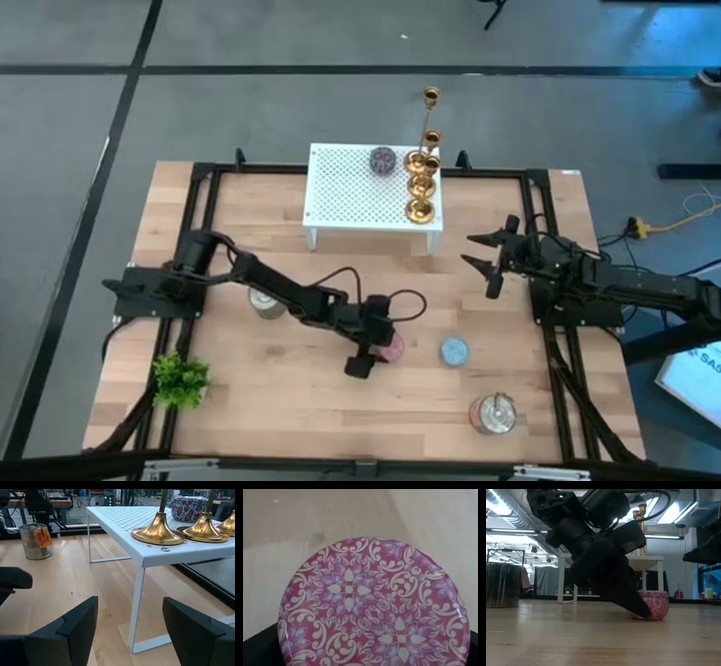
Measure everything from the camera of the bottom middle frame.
> What depth would a depth sensor at the camera report for the flat round pink patterned tin near <374, 618>? (Unit: centimeters) A rough figure will do. Answer in a sentence.
Measured from the camera, the flat round pink patterned tin near <374, 618> is 8 centimetres away.
> Along the viewing direction, how far away is pixel <368, 491>? (Unit: centimeters) A rough figure will do. Answer in a sentence.
The camera is separated from pixel <368, 491> by 16 centimetres.
> Can you tell how far pixel <381, 579> is from the camera? (Unit: centimeters) A rough figure will do. Answer in a sentence.
In this image, the depth of pixel <381, 579> is roughly 8 centimetres.
> Need depth of pixel <389, 612> from the camera. (Unit: centimeters) A rough figure will do. Answer in a sentence.
The camera's distance to pixel <389, 612> comes out to 8 centimetres.
> Tell me the distance from the viewpoint to pixel <293, 664>. (Unit: centimeters) A rough figure will do. Answer in a sentence.
The depth of pixel <293, 664> is 7 centimetres.
